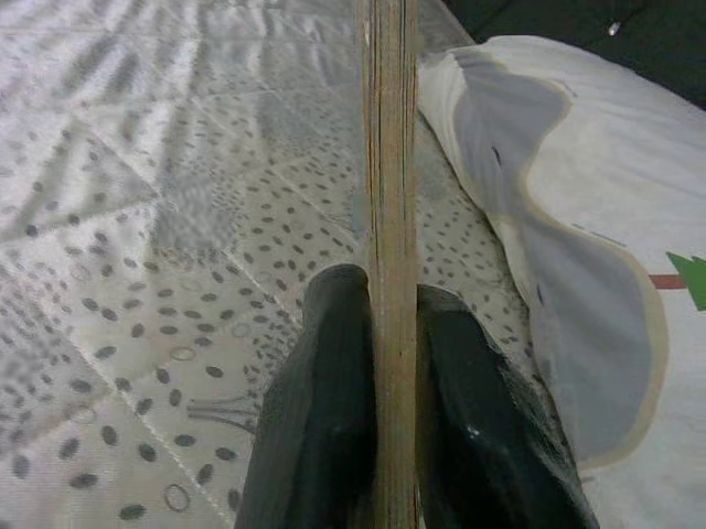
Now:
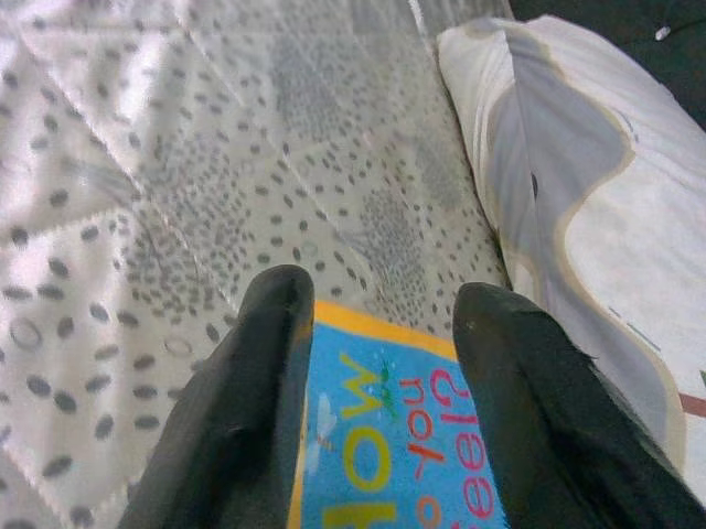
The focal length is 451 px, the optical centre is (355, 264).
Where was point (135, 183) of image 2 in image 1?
[153, 188]
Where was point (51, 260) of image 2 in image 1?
[95, 233]
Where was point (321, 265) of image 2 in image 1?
[309, 235]
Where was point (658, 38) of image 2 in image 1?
[611, 33]
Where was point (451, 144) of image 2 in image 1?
[431, 153]
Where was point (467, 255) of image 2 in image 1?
[456, 231]
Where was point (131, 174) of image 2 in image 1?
[151, 183]
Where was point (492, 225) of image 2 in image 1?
[479, 206]
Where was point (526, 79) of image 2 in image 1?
[476, 81]
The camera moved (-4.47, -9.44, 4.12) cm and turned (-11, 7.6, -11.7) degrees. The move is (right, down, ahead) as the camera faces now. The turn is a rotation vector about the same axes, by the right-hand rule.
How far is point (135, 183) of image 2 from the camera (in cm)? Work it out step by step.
In image 1: (153, 188)
Lens distortion: small
Without the rotation = (153, 188) rotated by (11, -7.6, 11.7) degrees = (93, 33)
Disparity in y = 33 - 183 = -150 px
Pixels from centre = 33 - 264 = -231 px
Depth = (focal length * move down - pixels from centre * move ahead) / disparity = (451 * (-9.44) - (-231) * 4.12) / (-150) = (-4257.44 - (-951.72)) / (-150) = -3305.72 / (-150) = 22.0 cm
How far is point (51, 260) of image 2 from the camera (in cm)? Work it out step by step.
In image 1: (95, 233)
Lens distortion: small
Without the rotation = (95, 233) rotated by (11, -7.6, 11.7) degrees = (17, 70)
Disparity in y = 70 - 260 = -190 px
Pixels from centre = 70 - 264 = -194 px
Depth = (focal length * move down - pixels from centre * move ahead) / disparity = (451 * (-9.44) - (-194) * 4.12) / (-190) = (-4257.44 - (-799.28)) / (-190) = -3458.16 / (-190) = 18.2 cm
